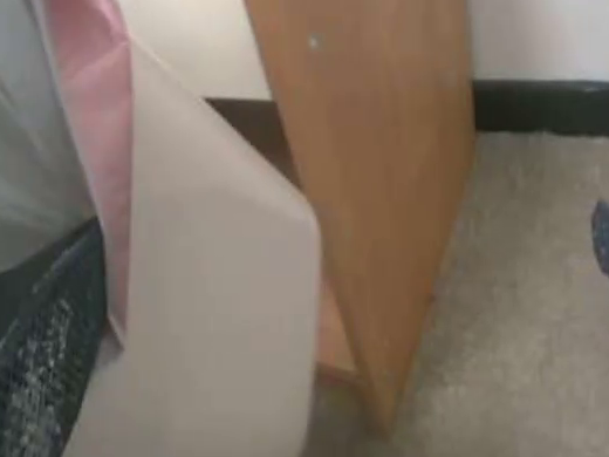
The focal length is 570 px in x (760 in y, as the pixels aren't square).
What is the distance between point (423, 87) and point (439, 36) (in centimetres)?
5.4

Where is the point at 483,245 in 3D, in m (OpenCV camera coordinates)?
(0.188, 0.013, 0.601)

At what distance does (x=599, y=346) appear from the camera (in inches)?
19.79

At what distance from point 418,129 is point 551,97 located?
0.695 ft

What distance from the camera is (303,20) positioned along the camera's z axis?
33.5 centimetres

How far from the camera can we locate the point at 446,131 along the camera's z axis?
58.6 cm

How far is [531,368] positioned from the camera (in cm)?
51.3

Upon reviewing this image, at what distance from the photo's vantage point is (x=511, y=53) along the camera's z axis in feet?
2.072

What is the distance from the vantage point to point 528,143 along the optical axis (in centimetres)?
65.6

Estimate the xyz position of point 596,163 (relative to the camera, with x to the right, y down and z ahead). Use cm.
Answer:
(31.5, -5.3, 60.8)

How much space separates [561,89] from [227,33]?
1.456 ft

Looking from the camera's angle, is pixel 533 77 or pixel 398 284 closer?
pixel 398 284

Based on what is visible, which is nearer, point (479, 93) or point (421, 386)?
point (421, 386)

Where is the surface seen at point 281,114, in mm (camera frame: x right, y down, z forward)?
(-14, -52, 339)

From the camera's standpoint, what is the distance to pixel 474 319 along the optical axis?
21.93 inches

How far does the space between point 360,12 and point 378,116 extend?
0.226ft

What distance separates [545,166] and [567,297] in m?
0.138

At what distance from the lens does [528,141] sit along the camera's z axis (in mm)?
656

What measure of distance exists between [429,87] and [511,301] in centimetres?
17.7

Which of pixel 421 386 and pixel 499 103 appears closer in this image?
pixel 421 386

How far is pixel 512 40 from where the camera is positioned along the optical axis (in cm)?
62.1
